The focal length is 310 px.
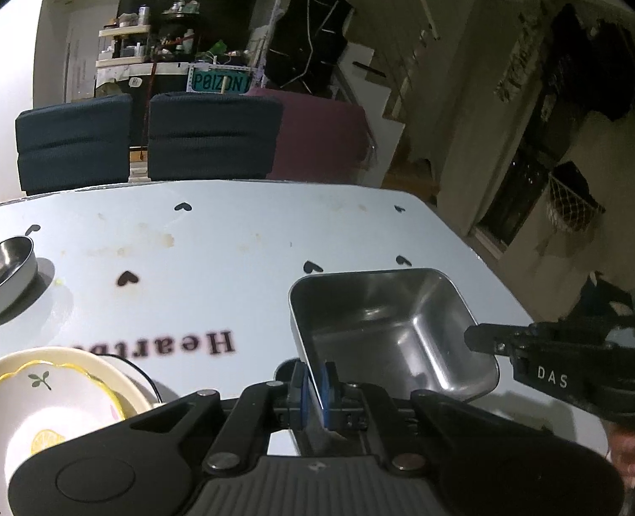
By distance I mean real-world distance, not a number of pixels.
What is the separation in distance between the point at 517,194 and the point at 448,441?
9.058ft

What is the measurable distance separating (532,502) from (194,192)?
20.46 inches

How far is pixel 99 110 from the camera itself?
594 millimetres

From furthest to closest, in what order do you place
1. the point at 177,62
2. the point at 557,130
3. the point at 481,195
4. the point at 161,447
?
the point at 481,195 > the point at 557,130 > the point at 177,62 > the point at 161,447

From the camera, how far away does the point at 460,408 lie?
7.6 cm

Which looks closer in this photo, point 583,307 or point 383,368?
point 383,368

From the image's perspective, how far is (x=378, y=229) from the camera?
1.702 feet

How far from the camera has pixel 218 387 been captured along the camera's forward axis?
23.5cm

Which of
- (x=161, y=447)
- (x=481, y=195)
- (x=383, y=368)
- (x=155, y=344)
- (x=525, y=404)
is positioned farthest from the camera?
(x=481, y=195)

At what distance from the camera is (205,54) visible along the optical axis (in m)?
1.56

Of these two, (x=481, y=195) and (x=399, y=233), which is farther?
(x=481, y=195)

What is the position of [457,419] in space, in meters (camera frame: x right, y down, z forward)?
(0.039, 0.043, 0.072)

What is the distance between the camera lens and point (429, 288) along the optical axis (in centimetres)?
19.8

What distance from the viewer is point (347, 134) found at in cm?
193.5

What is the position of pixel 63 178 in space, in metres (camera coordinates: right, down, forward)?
(-0.699, -0.247, 0.643)

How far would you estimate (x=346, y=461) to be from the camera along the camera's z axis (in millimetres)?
58

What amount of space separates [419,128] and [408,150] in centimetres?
23.4

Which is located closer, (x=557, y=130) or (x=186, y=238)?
(x=186, y=238)

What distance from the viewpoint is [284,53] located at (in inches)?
60.76

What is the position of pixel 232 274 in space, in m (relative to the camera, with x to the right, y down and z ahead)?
(-0.096, 0.017, 0.347)

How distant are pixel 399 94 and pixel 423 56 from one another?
1.249 feet

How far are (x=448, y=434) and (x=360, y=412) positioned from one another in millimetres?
32

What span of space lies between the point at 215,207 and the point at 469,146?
2.66m
